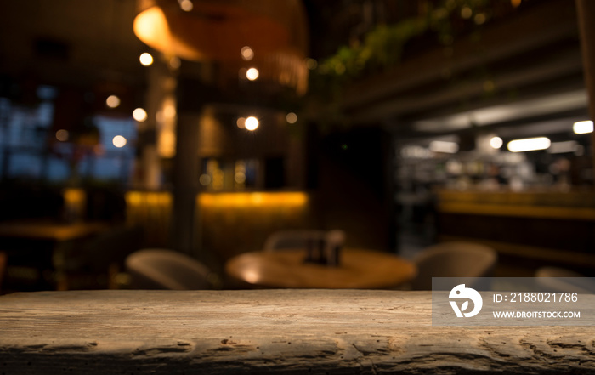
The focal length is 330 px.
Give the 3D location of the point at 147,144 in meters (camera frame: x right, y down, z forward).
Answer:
(-2.90, -0.84, 6.36)

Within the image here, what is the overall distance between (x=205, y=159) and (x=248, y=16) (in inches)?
215

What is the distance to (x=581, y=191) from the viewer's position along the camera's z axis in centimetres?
424

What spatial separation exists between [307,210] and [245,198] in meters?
1.22

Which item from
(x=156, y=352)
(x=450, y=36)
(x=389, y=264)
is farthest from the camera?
(x=450, y=36)

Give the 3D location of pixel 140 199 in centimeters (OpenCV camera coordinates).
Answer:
(-253, 19, 531)

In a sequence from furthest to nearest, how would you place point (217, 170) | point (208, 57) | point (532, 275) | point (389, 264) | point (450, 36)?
point (217, 170) > point (532, 275) > point (450, 36) > point (389, 264) > point (208, 57)

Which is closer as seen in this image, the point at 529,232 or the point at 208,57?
the point at 208,57

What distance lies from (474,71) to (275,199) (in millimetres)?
3384

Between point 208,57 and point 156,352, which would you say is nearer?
point 156,352

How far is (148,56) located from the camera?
203 cm

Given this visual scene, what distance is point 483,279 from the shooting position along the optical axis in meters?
2.03

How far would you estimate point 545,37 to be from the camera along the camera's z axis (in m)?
2.98

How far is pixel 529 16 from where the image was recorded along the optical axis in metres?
2.97

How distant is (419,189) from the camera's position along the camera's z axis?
33.0 ft

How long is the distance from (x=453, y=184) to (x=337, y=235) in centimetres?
877

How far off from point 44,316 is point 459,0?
11.1 ft

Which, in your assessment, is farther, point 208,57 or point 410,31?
point 410,31

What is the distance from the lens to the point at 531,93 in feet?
15.6

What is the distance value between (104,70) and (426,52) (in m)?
6.61

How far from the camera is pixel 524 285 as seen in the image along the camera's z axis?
4086 mm

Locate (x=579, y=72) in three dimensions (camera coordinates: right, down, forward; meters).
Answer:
(3.42, -1.39, 3.99)

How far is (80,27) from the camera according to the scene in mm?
5379
